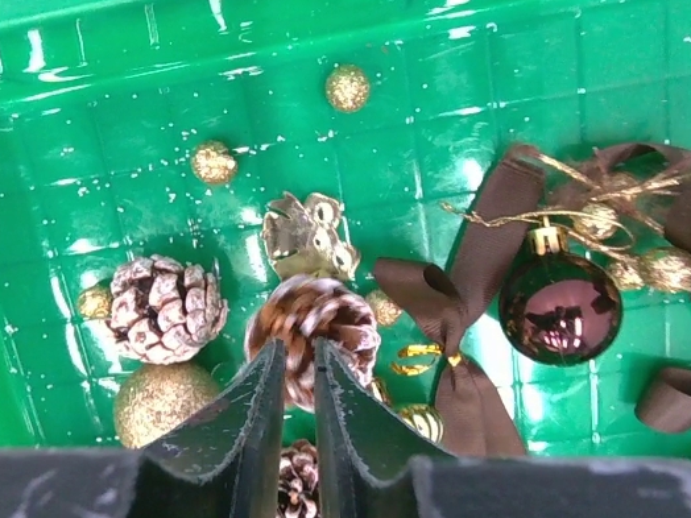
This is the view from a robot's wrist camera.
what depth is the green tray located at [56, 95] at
around 17.8 cm
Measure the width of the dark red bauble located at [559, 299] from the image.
around 3.5 cm
